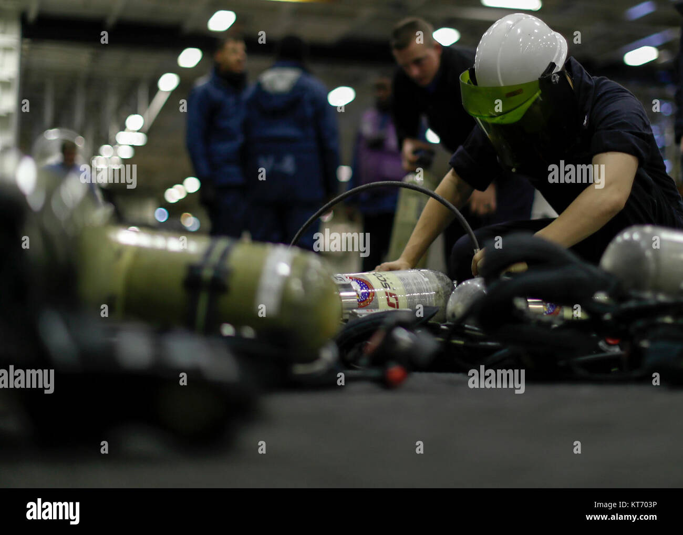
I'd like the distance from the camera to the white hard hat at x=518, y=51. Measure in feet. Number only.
9.5
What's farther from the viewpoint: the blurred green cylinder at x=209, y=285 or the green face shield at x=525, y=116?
green face shield
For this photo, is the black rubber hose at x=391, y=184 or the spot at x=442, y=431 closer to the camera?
spot at x=442, y=431
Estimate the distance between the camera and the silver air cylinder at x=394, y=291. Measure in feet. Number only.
10.3
